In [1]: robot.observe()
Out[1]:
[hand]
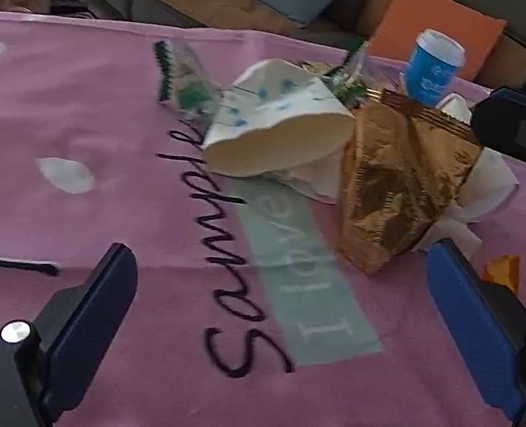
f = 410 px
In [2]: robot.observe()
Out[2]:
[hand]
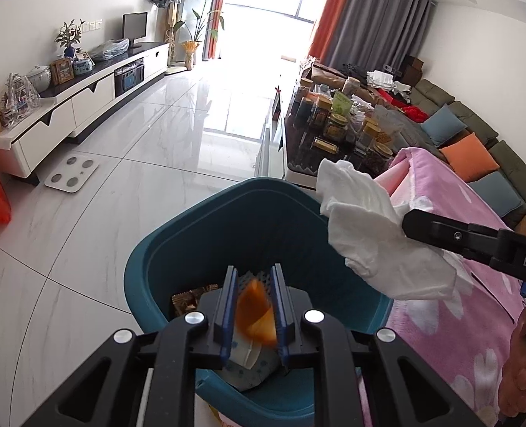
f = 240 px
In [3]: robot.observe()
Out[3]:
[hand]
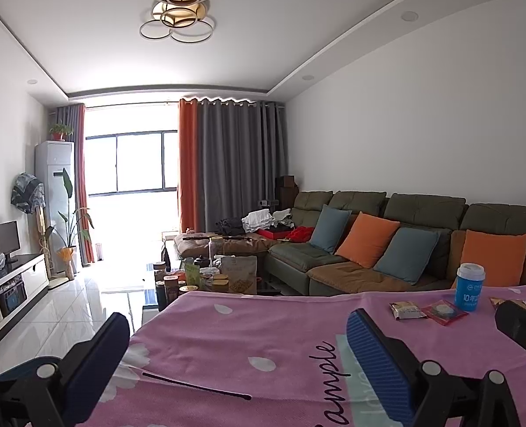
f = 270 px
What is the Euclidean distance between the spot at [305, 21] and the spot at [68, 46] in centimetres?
213.0 centimetres
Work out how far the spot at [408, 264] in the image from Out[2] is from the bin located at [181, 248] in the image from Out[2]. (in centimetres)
18.4 centimetres
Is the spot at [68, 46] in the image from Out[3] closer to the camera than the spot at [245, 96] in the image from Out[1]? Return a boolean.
False
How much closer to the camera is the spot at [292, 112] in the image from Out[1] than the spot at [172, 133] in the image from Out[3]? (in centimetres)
347.8 centimetres
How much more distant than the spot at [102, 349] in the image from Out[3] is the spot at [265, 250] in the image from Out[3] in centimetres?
245.0 centimetres
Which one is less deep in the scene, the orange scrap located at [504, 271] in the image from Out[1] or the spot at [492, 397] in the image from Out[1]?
The spot at [492, 397] in the image from Out[1]
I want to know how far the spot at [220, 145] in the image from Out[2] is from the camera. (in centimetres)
145.6 centimetres
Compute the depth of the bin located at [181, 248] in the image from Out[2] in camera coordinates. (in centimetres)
20.6 centimetres
